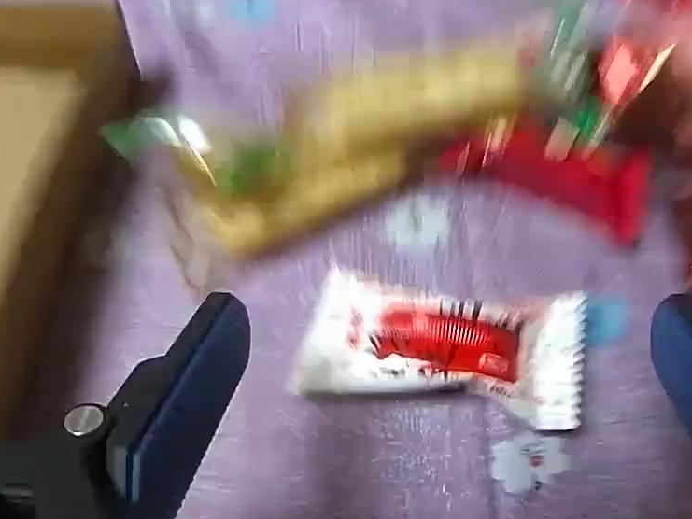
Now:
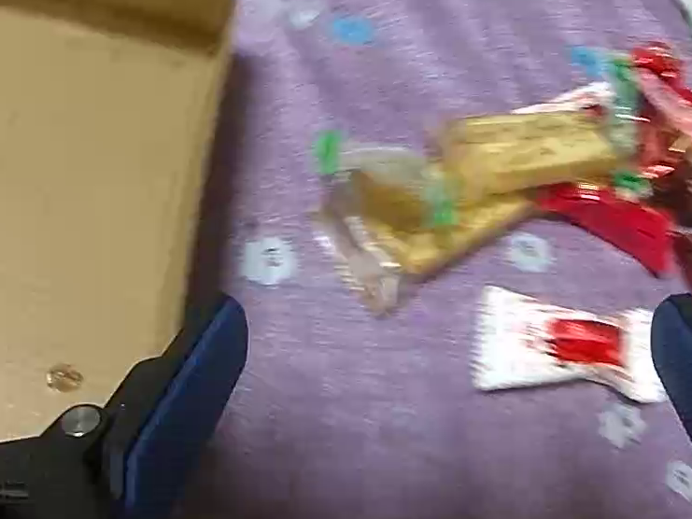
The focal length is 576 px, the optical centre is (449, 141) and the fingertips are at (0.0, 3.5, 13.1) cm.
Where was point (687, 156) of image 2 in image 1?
[680, 88]
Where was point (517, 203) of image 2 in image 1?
[392, 162]
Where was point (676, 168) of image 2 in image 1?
[650, 102]
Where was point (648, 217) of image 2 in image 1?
[611, 169]
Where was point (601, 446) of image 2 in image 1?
[489, 489]
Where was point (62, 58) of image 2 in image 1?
out of view
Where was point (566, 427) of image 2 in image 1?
[430, 458]
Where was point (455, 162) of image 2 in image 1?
[300, 121]
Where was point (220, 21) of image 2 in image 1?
[106, 36]
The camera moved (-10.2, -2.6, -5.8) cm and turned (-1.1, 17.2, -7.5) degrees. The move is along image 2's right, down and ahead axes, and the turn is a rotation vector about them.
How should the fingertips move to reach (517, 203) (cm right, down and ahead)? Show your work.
Match in image 1: (392, 162)
Lens distortion: small
Without the rotation = (392, 162) rotated by (1.1, -17.2, 7.5) degrees = (205, 132)
Parallax in x = 205 - 517 = -312 px
Pixels from centre = 205 - 449 = -244 px
Depth = (focal length * move right - pixels from centre * move ahead) / parallax = (576 * (-10.2) - (-244) * (-5.8)) / (-312) = (-5875.2 - 1415.2) / (-312) = -7290.4 / (-312) = 23.4 cm
Right of the camera = (x - centre x) * depth / focal length = (517 - 449) * 23.4 / 576 = 2.8 cm
Down from the camera = (y - centre y) * depth / focal length = (203 - 141) * 23.4 / 576 = 2.5 cm
Offset = (right, down, depth) - fingertips = (2.8, 2.5, 23.4) - (0.0, 3.5, 13.1) = (2.8, -1.0, 10.3) cm
Is that point where the fingertips would close? no
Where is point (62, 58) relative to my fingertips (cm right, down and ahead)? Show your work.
Match in image 1: out of view, so can't triangulate
Estimated depth ≈ 18.7 cm
Right of the camera ≈ -15.2 cm
Down from the camera ≈ -3.3 cm
Offset = (right, down, depth) - fingertips = (-15.2, -3.3, 18.7) - (0.0, 3.5, 13.1) = (-15.2, -6.8, 5.6) cm
Is that point where the fingertips would close? no
